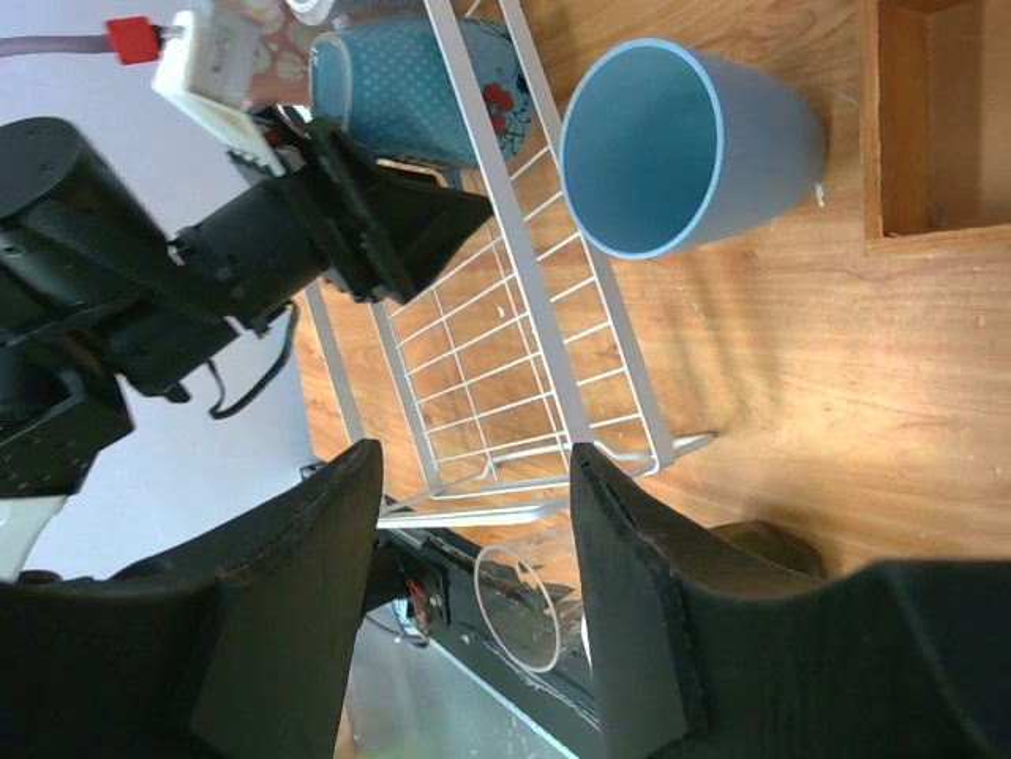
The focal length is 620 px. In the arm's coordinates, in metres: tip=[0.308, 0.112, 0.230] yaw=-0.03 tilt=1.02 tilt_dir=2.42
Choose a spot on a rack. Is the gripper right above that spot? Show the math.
Rack: pixel (468, 391)
Where the gripper would land: (856, 334)
Gap right in the picture ≈ -0.302 m
Gap up in the picture ≈ -0.104 m
Picture right, in the arm's axes = (cos(yaw), sin(yaw)) = (cos(-0.03), sin(-0.03)) = (1.000, -0.030)
Picture up, in the arm's axes = (-sin(yaw), cos(yaw)) = (0.030, 1.000)
Move = gap right × picture right + gap up × picture up = -0.302 × (1.000, -0.030) + (-0.104) × (0.030, 1.000) = (-0.305, -0.095) m
New position = tip + move = (0.308, 0.112) + (-0.305, -0.095) = (0.003, 0.017) m
Length of the move = √((-0.305)² + (-0.095)²) = 0.319 m
Lined up (within 0.02 m)? 0.319 ≥ 0.02, so no
